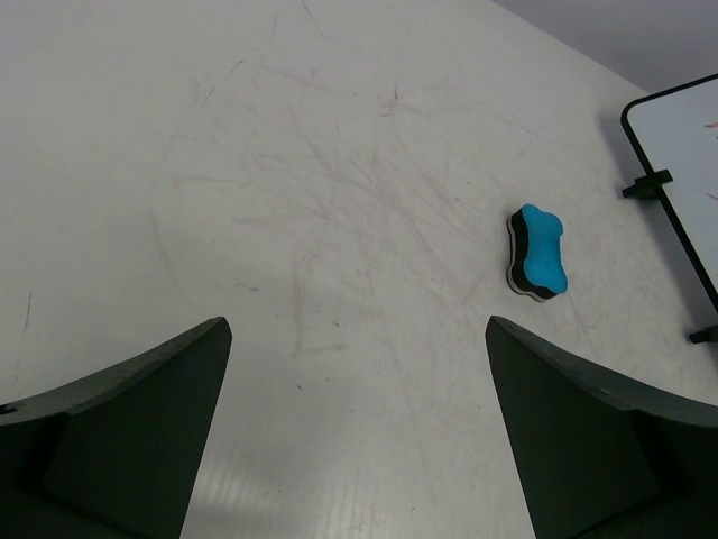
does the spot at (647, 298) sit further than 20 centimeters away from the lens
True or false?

true

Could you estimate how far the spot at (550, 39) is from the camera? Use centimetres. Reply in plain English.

50.1 centimeters.

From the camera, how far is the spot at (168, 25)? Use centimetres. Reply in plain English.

The spot at (168, 25) sits about 30.0 centimeters away.

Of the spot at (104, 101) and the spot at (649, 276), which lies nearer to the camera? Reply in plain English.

I'd say the spot at (104, 101).

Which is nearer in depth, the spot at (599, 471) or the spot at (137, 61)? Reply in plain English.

The spot at (599, 471) is closest.

